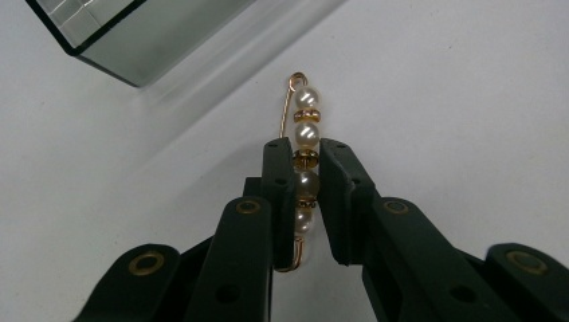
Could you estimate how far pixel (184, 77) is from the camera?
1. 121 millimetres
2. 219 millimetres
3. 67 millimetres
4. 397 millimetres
1
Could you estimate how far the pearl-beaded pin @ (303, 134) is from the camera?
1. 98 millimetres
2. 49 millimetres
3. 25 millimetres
1
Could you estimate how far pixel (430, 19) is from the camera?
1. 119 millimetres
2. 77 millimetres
1
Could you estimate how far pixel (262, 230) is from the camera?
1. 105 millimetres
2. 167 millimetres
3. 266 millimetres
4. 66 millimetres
4
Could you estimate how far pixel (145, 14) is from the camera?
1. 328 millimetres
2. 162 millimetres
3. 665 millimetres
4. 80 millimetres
4
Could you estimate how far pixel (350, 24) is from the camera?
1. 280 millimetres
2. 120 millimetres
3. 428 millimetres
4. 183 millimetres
2
